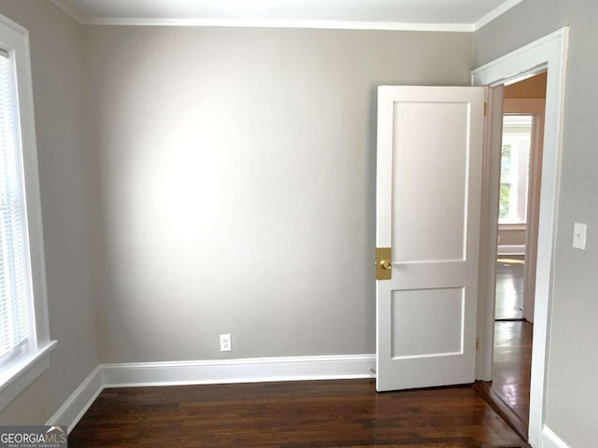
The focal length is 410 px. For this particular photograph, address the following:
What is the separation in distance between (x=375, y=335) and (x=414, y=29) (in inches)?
85.9

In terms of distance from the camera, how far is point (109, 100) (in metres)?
2.71

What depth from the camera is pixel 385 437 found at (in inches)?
91.7

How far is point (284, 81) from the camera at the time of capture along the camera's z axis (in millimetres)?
2771

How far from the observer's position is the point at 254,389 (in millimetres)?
2871

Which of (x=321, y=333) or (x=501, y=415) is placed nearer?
(x=501, y=415)

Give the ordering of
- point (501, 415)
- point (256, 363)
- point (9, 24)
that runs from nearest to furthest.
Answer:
point (9, 24) < point (501, 415) < point (256, 363)

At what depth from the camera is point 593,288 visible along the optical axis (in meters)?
1.83

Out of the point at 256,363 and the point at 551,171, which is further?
the point at 256,363

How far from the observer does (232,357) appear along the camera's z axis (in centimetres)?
298

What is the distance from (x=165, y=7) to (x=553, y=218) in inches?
98.0

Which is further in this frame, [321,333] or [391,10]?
[321,333]

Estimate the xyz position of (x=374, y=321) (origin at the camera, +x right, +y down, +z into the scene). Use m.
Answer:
(0.56, 0.72, 3.03)

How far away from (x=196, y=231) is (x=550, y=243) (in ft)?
7.03

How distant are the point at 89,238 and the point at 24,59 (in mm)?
1204

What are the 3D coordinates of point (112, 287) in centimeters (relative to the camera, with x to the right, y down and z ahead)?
(-131, 44, 286)

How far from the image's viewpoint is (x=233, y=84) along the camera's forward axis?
275cm

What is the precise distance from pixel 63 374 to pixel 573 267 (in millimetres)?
2794

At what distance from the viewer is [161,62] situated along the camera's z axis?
8.86ft

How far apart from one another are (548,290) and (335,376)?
1.58 metres

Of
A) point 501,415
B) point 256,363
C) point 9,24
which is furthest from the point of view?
point 256,363

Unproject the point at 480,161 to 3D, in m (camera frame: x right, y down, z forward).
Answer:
(1.20, -0.42, 2.71)

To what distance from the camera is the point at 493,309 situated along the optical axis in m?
2.90
